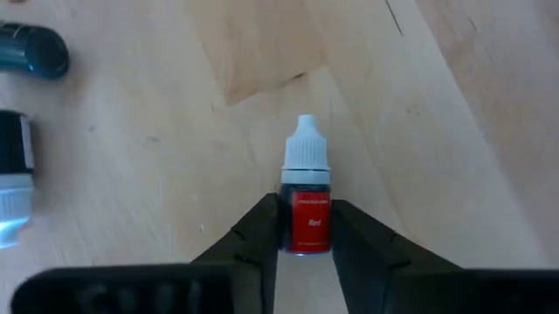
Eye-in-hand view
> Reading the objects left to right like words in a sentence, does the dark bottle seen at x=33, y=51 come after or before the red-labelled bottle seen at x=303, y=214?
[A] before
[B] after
A
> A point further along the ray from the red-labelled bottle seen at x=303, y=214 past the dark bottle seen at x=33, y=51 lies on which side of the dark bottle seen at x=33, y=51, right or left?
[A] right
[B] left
B
